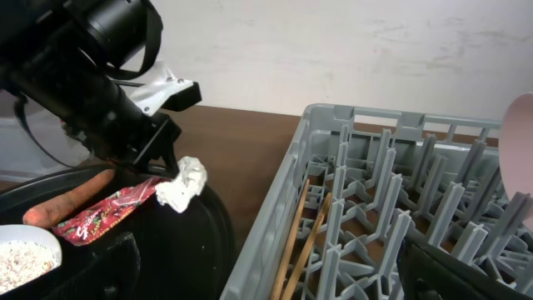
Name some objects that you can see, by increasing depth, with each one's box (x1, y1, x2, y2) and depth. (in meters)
- wooden chopstick: [281, 193, 331, 300]; 0.241 m
- pink plate: [499, 93, 533, 230]; 0.252 m
- wooden chopstick: [270, 179, 310, 300]; 0.253 m
- white bowl: [0, 225, 62, 268]; 0.289 m
- black round tray: [0, 165, 235, 300]; 0.295 m
- orange carrot: [22, 169, 115, 228]; 0.312 m
- gray plastic dish rack: [221, 104, 533, 300]; 0.318 m
- red snack wrapper: [52, 178, 162, 246]; 0.320 m

